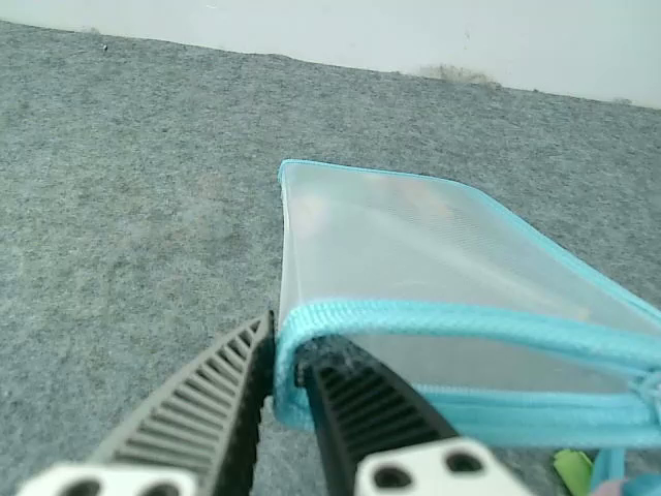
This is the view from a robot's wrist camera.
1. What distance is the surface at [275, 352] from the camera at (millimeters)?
Maybe 116 mm.
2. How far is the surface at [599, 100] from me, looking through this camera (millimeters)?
I'd say 470 mm.
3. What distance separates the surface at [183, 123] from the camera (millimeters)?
About 383 mm.
